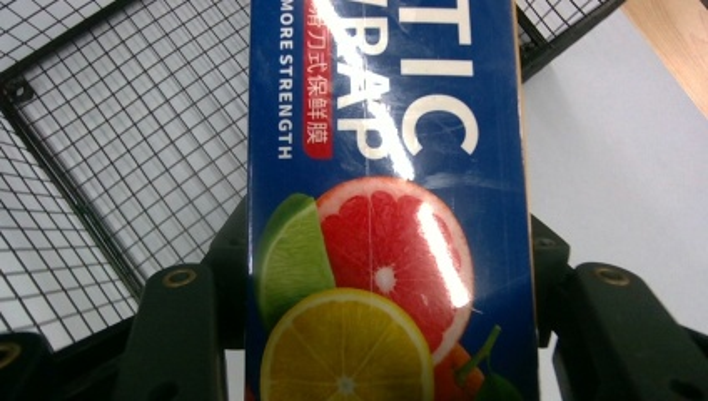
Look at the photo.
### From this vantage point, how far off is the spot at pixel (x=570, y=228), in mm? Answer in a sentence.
Measured from the camera, the spot at pixel (x=570, y=228) is 245 mm away.

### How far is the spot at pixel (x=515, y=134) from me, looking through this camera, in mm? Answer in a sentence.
From the viewpoint of this photo, the spot at pixel (x=515, y=134) is 73 mm away.

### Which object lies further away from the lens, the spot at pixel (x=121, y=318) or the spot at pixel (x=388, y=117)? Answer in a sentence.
Between the spot at pixel (x=121, y=318) and the spot at pixel (x=388, y=117), the object deeper in the scene is the spot at pixel (x=121, y=318).

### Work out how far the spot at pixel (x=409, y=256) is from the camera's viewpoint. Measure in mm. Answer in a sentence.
From the lens, the spot at pixel (x=409, y=256) is about 69 mm away.

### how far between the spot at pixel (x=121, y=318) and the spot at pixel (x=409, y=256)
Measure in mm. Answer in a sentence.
The real-world distance between the spot at pixel (x=121, y=318) and the spot at pixel (x=409, y=256) is approximately 226 mm.

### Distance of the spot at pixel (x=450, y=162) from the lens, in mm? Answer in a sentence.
The spot at pixel (x=450, y=162) lies at roughly 72 mm from the camera.

